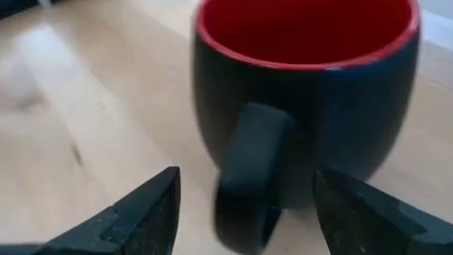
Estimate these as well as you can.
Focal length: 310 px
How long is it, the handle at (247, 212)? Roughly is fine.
5 centimetres
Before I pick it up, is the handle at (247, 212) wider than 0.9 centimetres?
yes
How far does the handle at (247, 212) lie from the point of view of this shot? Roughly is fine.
10 centimetres
